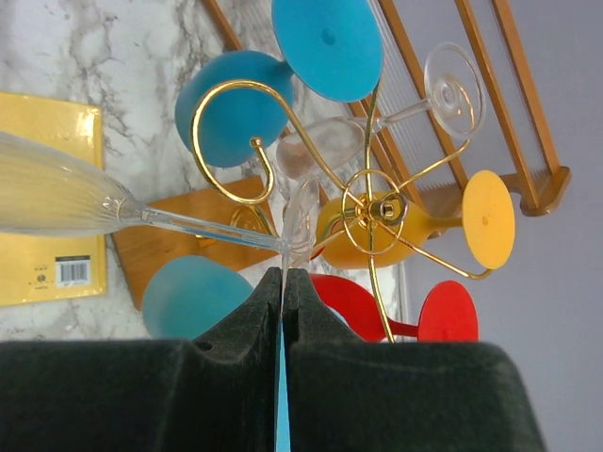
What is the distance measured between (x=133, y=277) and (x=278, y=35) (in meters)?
0.350

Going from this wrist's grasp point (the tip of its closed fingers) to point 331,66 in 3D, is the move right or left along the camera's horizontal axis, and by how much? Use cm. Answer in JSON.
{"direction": "right", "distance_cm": 2.2}

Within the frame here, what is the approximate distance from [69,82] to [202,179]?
0.608ft

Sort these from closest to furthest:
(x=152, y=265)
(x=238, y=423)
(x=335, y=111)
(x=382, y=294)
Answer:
(x=238, y=423) → (x=152, y=265) → (x=335, y=111) → (x=382, y=294)

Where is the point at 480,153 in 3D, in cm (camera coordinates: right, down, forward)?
(28.8, -12.1, 59.7)

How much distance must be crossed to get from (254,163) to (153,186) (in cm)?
15.4

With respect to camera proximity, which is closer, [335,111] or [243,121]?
[243,121]

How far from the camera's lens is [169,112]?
1.588ft

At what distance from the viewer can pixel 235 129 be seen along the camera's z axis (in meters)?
0.266

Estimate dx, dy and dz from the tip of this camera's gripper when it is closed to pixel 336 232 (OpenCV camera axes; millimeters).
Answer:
(30, -15, 110)

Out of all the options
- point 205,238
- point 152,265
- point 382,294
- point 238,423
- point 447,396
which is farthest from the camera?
point 382,294

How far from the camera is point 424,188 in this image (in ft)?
2.224

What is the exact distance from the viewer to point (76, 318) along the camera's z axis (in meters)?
0.411

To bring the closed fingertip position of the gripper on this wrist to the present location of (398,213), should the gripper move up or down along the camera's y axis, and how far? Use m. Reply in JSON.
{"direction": "up", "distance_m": 0.027}

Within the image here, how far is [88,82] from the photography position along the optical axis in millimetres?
429

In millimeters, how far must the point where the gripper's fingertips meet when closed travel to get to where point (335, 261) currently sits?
239

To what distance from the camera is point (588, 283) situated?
1.698 ft

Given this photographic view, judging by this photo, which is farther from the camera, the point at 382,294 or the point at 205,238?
the point at 382,294

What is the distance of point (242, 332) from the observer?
0.082 metres

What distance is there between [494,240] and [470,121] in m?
0.092

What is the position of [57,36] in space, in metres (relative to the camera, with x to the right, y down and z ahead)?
(-0.277, -0.216, 0.414)

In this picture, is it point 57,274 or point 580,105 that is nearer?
point 57,274

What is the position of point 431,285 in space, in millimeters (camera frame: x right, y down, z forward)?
(250, 113, 718)

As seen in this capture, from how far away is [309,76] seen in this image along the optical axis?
0.189 m

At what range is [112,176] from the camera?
1.442 feet

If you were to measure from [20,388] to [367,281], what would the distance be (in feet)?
2.225

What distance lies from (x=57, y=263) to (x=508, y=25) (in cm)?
58.2
